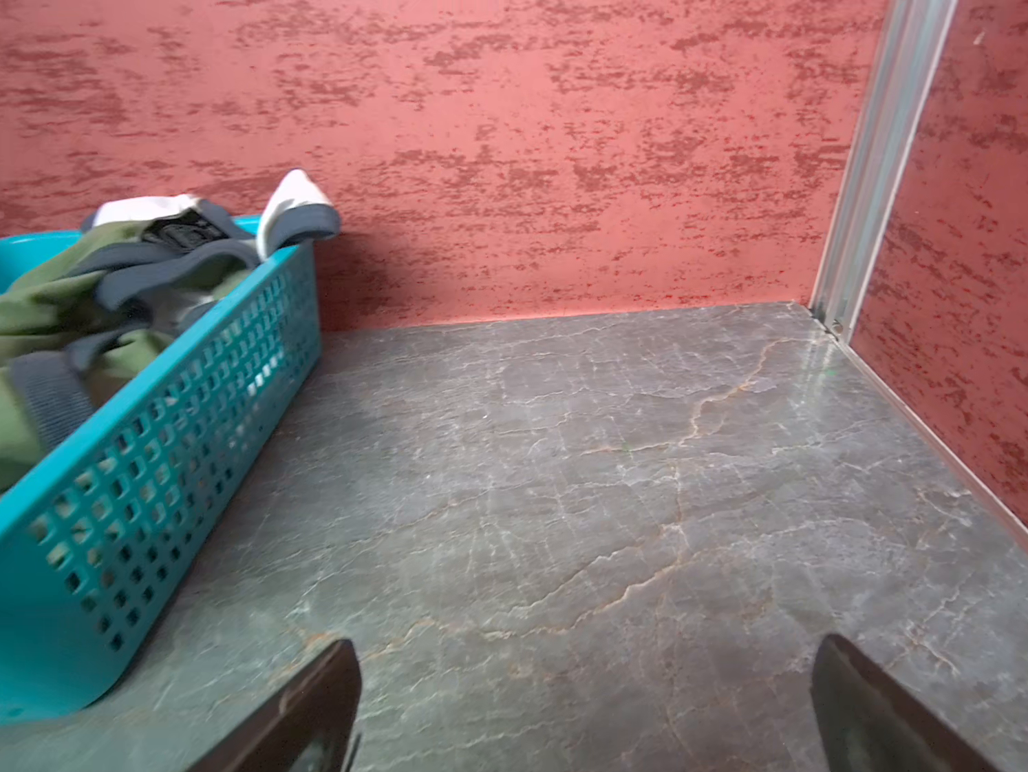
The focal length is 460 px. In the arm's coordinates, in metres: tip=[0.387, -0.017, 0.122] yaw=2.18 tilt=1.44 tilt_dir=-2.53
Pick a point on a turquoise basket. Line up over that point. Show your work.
Turquoise basket: pixel (52, 587)
Going straight down, the gripper lands: below the image
Gap right in the image ≈ -0.192 m
Gap up in the image ≈ 0.056 m
Image right, in the arm's axes = (cos(yaw), sin(yaw)) = (cos(2.18), sin(2.18)) = (-0.572, 0.820)
Image up, in the arm's axes = (-sin(yaw), cos(yaw)) = (-0.820, -0.572)
Move = gap right * image right + gap up * image up = -0.192 * (-0.572, 0.820) + 0.056 * (-0.820, -0.572) = (0.064, -0.189) m
Target = tip + move = (0.387, -0.017) + (0.064, -0.189) = (0.451, -0.206) m
Distance to move = sqrt(0.064^2 + (-0.189)^2) = 0.200 m
Already lined up (within 0.02 m)? 0.200 >= 0.02, so no
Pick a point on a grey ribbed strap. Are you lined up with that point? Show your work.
Grey ribbed strap: pixel (126, 282)
Going straight down, the gripper lands: below the image
Gap right in the image ≈ -0.274 m
Gap up in the image ≈ 0.226 m
Image right, in the arm's axes = (cos(yaw), sin(yaw)) = (cos(2.18), sin(2.18)) = (-0.572, 0.820)
Image up, in the arm's axes = (-sin(yaw), cos(yaw)) = (-0.820, -0.572)
Move = gap right * image right + gap up * image up = -0.274 * (-0.572, 0.820) + 0.226 * (-0.820, -0.572) = (-0.029, -0.354) m
Target = tip + move = (0.387, -0.017) + (-0.029, -0.354) = (0.358, -0.371) m
Distance to move = sqrt((-0.029)^2 + (-0.354)^2) = 0.355 m
Lined up (within 0.02 m)? 0.355 >= 0.02, so no
